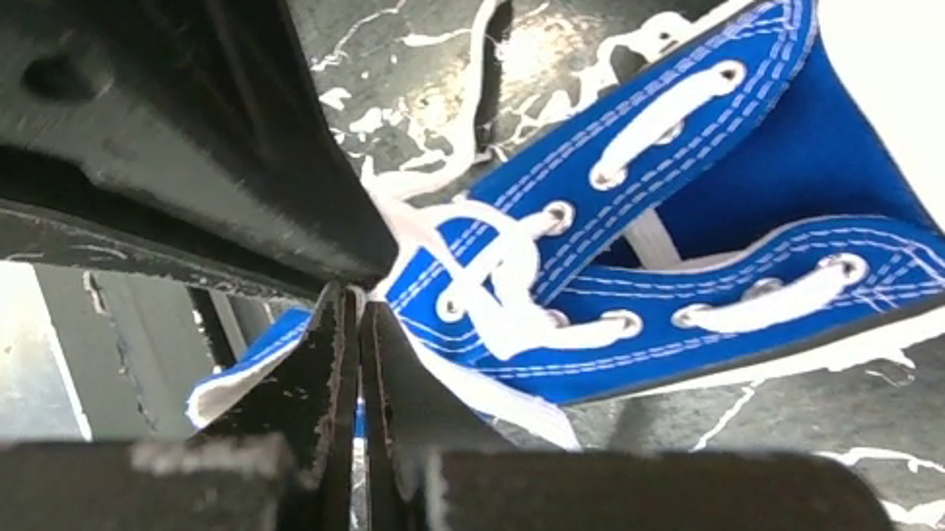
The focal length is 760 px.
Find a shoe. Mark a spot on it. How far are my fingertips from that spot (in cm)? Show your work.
Where the fingertips would meet: at (360, 315), depth ≈ 14.9 cm
Shoe: at (761, 212), depth ≈ 17.1 cm
Forward = object depth - fingertip depth = 17.1 - 14.9 = 2.2 cm
Right of the fingertips ≈ 9.0 cm
Down from the fingertips ≈ -2.0 cm
Distance = sqrt(forward^2 + right^2 + down^2) = sqrt(2.2^2 + 9.0^2 + (-2.0)^2) = 9.5 cm
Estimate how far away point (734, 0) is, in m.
0.192
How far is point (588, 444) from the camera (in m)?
0.248
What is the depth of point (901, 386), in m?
0.194
